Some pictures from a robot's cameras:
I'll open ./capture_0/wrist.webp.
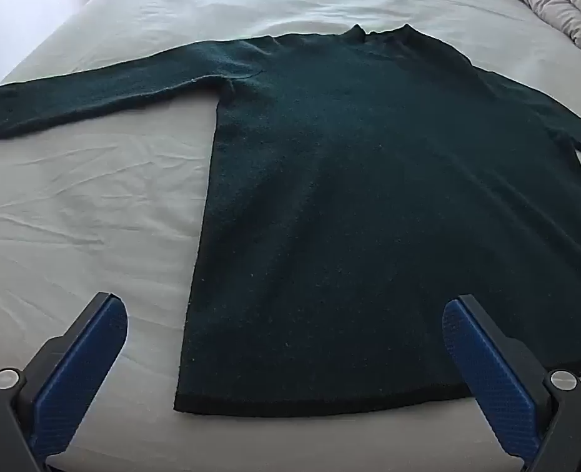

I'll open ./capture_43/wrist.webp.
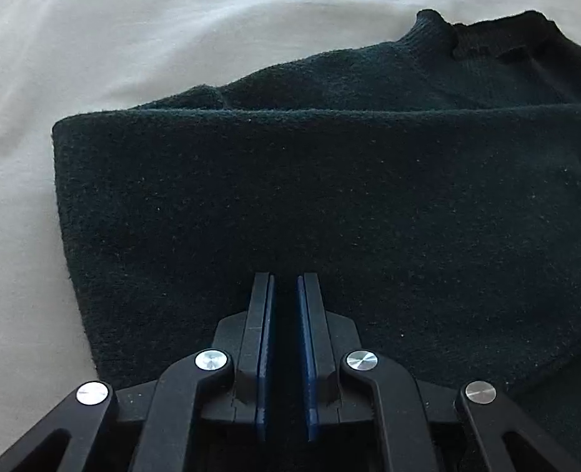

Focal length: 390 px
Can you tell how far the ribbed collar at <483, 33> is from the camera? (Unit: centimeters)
24.4

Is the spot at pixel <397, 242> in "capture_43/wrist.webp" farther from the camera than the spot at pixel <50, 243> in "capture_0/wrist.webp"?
no

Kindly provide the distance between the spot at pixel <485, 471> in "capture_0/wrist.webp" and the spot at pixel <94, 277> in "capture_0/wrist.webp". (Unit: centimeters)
32.7

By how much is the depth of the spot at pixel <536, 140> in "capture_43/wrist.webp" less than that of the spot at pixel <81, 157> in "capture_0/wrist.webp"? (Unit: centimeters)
18.3

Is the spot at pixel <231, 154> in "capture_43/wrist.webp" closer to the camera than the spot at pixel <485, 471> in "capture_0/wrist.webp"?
yes

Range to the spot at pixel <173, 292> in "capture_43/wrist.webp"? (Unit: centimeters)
12.6

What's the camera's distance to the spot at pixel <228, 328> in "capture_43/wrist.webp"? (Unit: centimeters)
9.5

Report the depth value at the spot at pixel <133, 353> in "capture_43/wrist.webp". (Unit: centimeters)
11.6

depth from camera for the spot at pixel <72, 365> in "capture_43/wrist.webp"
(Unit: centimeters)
13.2

